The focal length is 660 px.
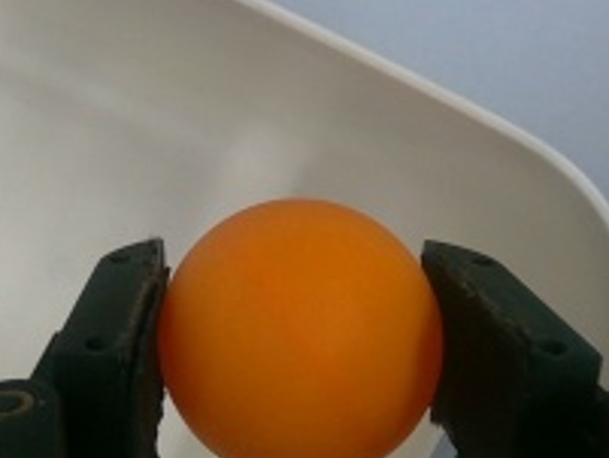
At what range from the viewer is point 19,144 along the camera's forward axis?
0.24 metres

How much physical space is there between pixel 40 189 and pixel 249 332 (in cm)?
19.0

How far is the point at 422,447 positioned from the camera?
259 mm

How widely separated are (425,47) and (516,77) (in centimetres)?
3.5

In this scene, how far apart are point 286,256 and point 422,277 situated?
0.02 meters

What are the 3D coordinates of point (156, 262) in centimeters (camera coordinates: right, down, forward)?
(-2.3, 0.5, 9.9)

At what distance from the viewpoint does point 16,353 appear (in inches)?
9.85

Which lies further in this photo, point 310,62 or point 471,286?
point 310,62

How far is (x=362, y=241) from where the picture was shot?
0.09 m

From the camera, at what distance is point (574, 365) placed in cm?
7.4

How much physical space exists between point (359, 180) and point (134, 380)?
18.4 centimetres

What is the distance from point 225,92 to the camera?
24.7cm

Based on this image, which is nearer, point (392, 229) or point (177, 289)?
point (177, 289)

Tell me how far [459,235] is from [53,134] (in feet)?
0.52

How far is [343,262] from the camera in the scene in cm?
9.0

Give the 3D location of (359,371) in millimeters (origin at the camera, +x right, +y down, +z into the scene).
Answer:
(7, 18, 84)

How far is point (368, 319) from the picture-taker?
86 millimetres

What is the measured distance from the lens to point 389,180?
0.825 ft

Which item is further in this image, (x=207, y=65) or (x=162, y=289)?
(x=207, y=65)

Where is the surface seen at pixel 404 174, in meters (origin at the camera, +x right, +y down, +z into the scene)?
(0.037, -0.020, 0.252)
